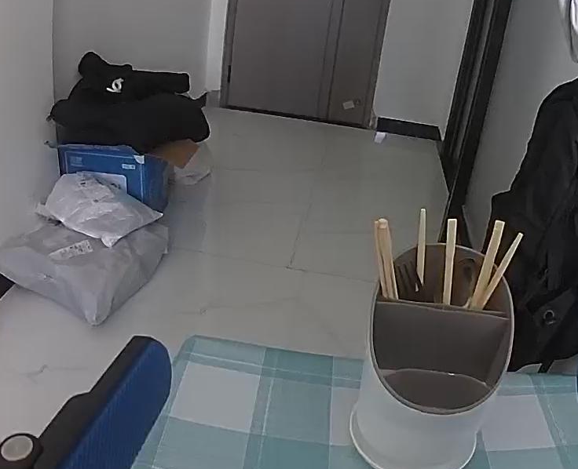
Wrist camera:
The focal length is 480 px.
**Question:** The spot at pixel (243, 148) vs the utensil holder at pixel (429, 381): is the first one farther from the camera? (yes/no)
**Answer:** yes

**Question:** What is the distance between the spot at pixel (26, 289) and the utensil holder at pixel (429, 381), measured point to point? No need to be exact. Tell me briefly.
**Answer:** Best guess: 116 cm.

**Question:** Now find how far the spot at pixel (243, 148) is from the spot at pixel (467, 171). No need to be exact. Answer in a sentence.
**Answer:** The distance is about 125 cm.

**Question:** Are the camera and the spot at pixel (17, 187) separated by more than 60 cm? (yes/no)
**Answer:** yes

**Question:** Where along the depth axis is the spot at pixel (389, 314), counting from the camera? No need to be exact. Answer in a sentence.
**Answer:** Its depth is about 36 cm.

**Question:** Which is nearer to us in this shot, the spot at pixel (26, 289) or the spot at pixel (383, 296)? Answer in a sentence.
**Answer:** That's the spot at pixel (383, 296).

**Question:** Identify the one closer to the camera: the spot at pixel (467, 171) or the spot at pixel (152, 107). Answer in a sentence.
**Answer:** The spot at pixel (467, 171) is in front.

